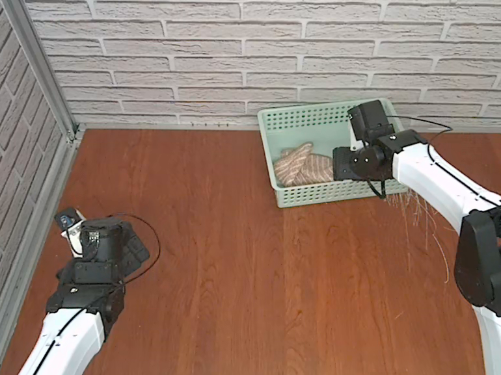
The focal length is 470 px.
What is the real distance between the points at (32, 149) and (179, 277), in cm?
47.3
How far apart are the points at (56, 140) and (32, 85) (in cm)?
17.7
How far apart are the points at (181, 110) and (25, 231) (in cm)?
46.5
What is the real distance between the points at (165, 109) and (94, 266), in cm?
65.4
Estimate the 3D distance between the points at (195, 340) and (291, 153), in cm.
48.1
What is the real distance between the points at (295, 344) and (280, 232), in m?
0.247
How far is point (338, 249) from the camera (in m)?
1.016
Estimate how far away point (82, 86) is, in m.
1.172
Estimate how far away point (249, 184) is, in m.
1.124
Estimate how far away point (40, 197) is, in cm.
113.8
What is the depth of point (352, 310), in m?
0.926
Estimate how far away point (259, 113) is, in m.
1.158
